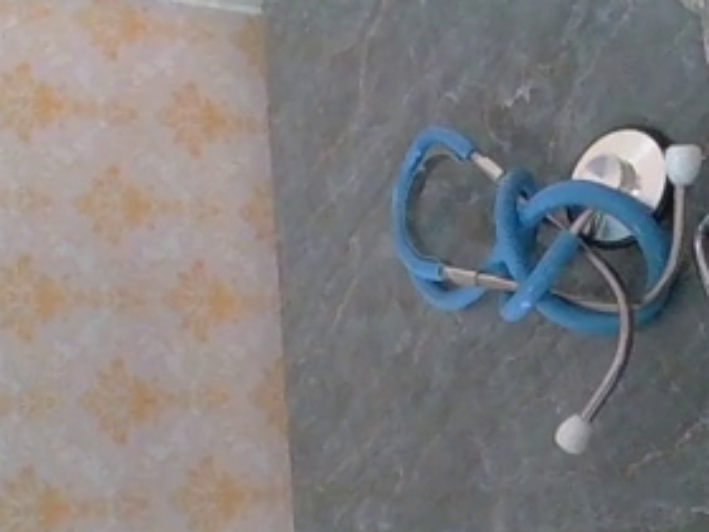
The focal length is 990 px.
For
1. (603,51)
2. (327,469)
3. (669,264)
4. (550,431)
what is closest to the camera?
(669,264)

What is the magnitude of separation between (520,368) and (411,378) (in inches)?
3.83

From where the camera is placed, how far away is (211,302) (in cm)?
73.8

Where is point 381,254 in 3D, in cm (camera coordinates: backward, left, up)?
(-54.3, -1.5, 0.6)

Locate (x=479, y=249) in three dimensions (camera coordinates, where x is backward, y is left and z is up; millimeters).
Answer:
(-454, -58, 7)

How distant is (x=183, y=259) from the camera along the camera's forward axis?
73.6 cm

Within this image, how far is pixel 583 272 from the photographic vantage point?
36.9 cm

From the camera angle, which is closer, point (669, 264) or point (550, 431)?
point (669, 264)

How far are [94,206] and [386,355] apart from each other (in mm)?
288

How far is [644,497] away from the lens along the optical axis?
35.1cm

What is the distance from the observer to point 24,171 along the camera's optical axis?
70.1 cm

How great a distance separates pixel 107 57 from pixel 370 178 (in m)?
0.29

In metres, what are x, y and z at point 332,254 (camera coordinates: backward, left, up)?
(-0.599, 0.013, 0.007)

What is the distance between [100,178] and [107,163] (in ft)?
0.04

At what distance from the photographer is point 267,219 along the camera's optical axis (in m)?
0.77

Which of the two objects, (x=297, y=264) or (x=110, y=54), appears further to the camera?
(x=110, y=54)

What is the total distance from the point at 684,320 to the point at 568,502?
97mm

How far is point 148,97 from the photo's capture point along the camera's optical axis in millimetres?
753

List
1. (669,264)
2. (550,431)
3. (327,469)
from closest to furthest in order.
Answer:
(669,264) → (550,431) → (327,469)

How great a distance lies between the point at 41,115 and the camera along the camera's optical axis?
28.18 inches

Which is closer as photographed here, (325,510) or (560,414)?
(560,414)

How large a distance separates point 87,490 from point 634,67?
0.47 meters

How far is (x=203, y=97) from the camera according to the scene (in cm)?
77.3
